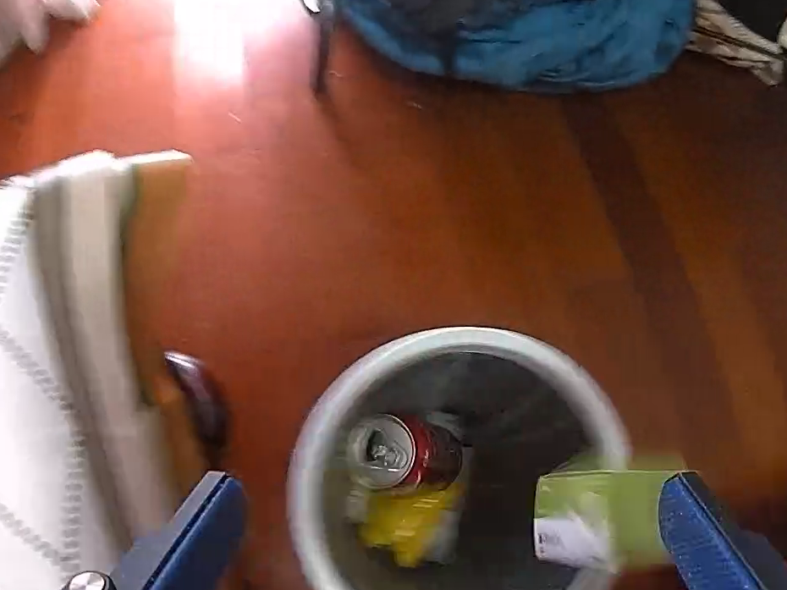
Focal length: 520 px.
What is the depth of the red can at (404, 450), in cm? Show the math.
True size: about 6.4 cm
Endpoints: (403, 491), (406, 414)
Size in pixels = sqrt((406 - 403)^2 + (491 - 414)^2) = 77 px
Depth = focal length * true size / size in pixels = 520 * 6.4 / 77 = 43.2 cm
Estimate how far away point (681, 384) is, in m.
0.722
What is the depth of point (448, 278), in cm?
68.3
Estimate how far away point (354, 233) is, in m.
0.671
